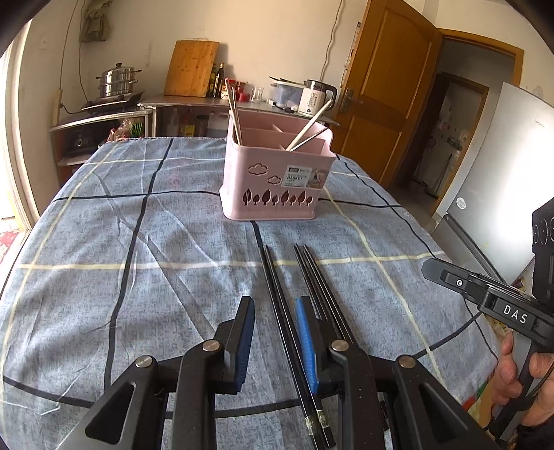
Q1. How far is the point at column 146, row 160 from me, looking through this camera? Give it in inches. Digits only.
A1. 16.3

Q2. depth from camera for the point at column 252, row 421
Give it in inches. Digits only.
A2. 4.8

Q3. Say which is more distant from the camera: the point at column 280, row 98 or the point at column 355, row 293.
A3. point at column 280, row 98

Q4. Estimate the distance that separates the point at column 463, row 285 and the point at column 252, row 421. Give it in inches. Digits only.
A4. 7.8

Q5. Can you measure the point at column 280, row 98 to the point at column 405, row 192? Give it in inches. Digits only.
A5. 96.8

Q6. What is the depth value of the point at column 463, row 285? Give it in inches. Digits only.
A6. 5.1

